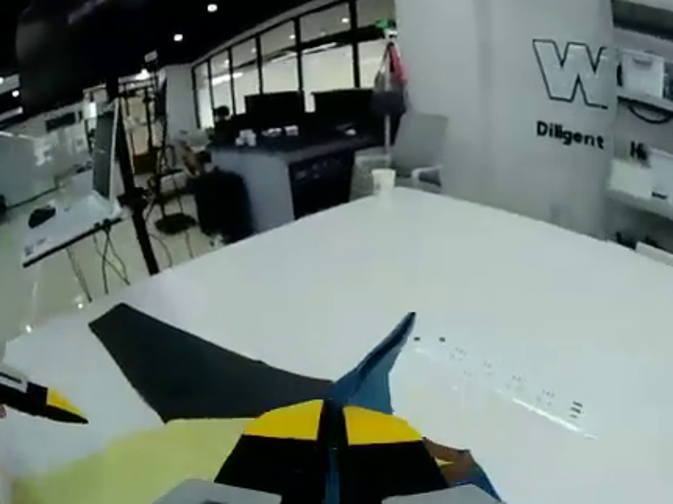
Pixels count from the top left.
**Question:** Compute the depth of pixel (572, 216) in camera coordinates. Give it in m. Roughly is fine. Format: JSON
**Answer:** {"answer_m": 2.0}

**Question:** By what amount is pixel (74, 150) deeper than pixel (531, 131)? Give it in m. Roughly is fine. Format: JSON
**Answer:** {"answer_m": 2.0}

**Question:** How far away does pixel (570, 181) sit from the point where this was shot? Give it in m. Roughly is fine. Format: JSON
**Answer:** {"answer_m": 1.9}

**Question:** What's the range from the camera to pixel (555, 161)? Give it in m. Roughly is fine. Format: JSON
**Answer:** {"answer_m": 2.0}

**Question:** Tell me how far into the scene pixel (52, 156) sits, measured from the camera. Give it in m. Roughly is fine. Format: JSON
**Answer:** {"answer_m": 3.8}

